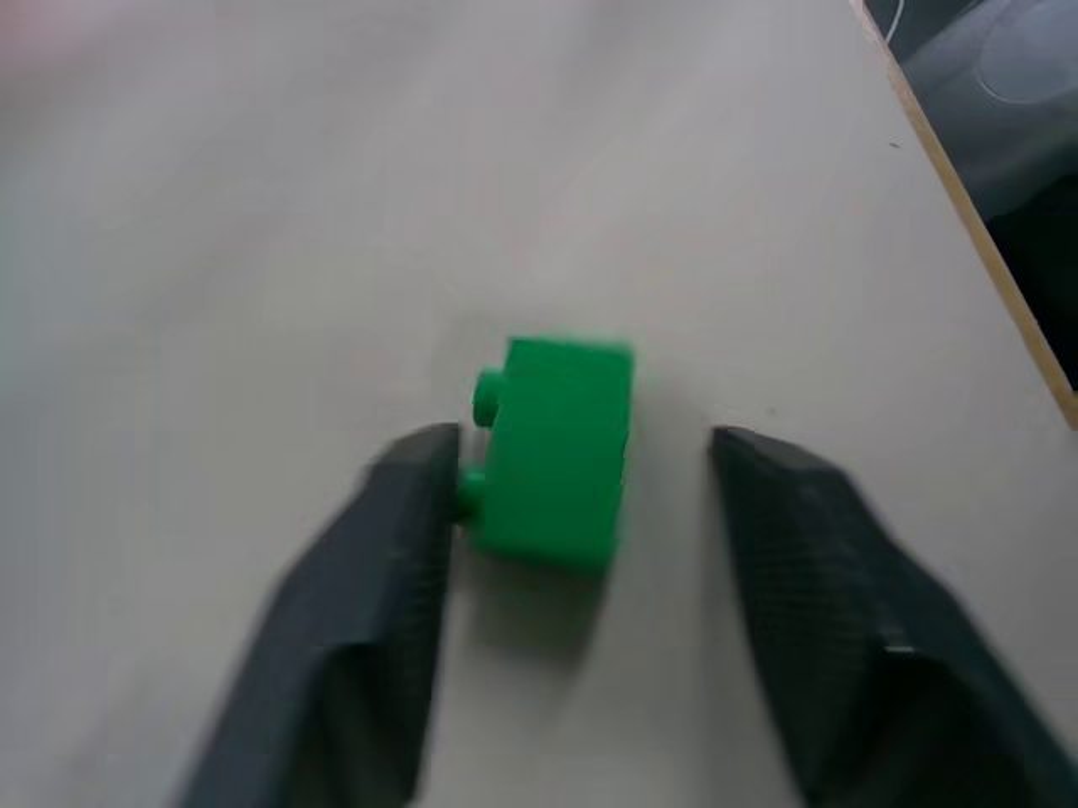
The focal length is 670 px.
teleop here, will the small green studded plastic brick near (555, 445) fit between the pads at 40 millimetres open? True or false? true
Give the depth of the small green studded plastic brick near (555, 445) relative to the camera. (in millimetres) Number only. 96
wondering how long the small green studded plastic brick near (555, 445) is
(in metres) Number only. 0.034
